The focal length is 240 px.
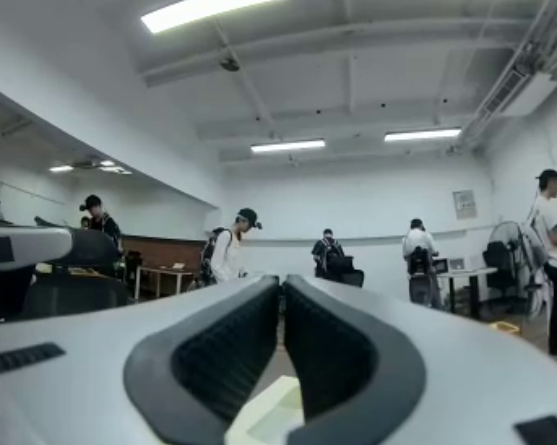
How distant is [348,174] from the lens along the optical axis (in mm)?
4802

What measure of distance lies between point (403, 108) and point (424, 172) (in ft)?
5.124

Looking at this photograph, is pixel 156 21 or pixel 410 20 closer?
pixel 156 21

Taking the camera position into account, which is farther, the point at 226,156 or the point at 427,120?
the point at 226,156

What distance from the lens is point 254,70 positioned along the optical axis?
2885 millimetres

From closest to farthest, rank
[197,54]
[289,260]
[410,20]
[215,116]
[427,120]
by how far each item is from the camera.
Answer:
[410,20], [197,54], [427,120], [215,116], [289,260]

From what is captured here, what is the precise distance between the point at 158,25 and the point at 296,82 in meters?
2.114

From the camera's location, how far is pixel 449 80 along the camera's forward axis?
2.709 m

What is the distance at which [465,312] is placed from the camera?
3.432 m

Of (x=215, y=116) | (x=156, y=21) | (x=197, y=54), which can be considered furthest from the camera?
(x=215, y=116)

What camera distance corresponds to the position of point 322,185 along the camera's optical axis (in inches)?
194.00

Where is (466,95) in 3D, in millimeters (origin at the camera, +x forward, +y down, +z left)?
(2945, -1844, -3023)

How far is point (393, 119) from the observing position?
343.8 centimetres

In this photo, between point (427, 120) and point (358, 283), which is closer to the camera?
point (358, 283)

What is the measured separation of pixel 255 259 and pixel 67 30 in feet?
15.805

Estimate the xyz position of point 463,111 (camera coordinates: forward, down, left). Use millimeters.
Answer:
(3140, -1645, -3049)

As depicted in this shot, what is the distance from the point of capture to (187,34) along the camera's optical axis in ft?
7.519

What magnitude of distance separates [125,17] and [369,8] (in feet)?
9.415

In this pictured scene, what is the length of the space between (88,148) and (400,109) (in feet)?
14.826

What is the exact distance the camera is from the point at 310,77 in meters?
2.968

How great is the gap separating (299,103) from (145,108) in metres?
2.387

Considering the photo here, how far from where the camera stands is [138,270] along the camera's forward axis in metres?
5.202

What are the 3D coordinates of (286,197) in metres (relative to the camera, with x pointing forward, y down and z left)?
(5.114, -0.513, -0.169)
